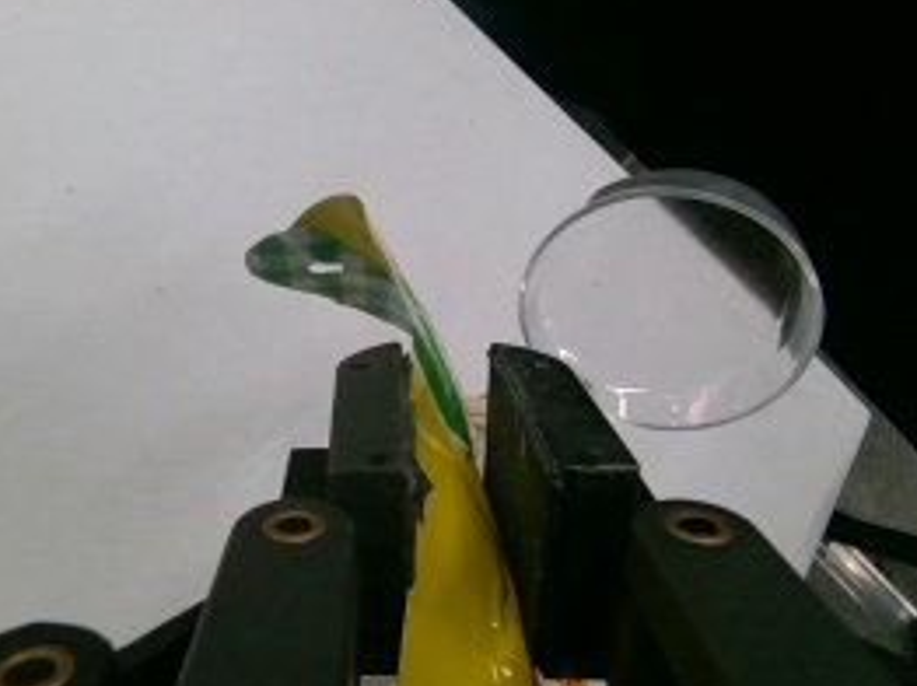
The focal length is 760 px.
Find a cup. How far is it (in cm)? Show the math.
Position in the image: (673, 299)
Endpoints: (585, 208), (773, 396)
Size in pixels = sqrt((773 - 585)**2 + (396 - 208)**2) = 266 px
Actual size ~ 7.5 cm
Distance from the camera = focal length * actual size / size in pixels = 760 * 7.5 / 266 = 21.4 cm
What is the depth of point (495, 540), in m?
0.100
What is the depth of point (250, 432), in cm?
30.7
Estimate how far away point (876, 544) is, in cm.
124.1
